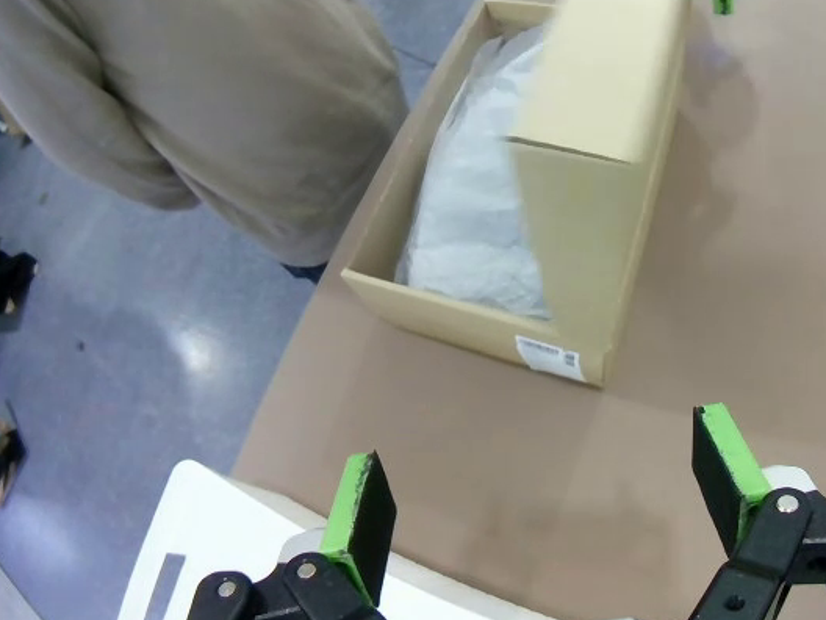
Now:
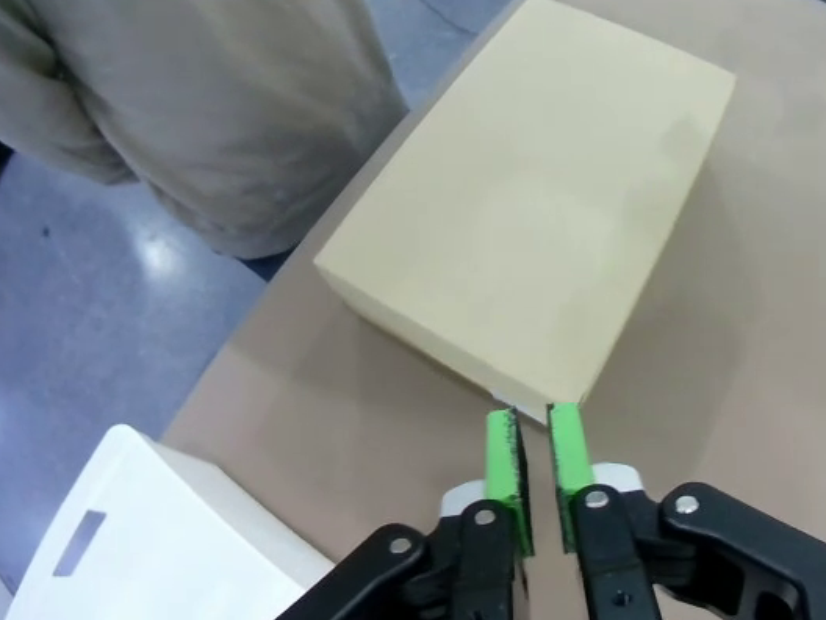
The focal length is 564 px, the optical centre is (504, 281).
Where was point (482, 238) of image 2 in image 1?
[486, 216]
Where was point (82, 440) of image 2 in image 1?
hidden
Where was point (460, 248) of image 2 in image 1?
[468, 229]
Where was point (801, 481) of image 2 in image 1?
out of view
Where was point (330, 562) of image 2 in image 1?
[413, 561]
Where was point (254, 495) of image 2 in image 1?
[328, 514]
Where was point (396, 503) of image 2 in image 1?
[464, 489]
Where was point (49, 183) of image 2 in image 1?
[74, 300]
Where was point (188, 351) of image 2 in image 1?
[243, 427]
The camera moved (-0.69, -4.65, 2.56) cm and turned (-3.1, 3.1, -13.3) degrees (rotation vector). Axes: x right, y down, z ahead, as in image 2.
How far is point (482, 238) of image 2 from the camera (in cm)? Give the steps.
Same point in image 1: (486, 216)
Lens distortion: small
With the camera's turn undone = (486, 216) rotated by (3.1, -3.1, 13.3) degrees = (475, 179)
Parallax in y = 179 - 238 = -59 px
Pixels from centre = 179 - 281 = -102 px
Depth = (focal length * move down - pixels from centre * move ahead) / parallax = (564 * (-4.65) - (-102) * 2.56) / (-59) = (-2622.6 - (-261.12)) / (-59) = -2361.48 / (-59) = 40.0 cm
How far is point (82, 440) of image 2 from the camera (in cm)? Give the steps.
Same point in image 1: hidden, so can't triangulate
Depth by eye: about 125.6 cm
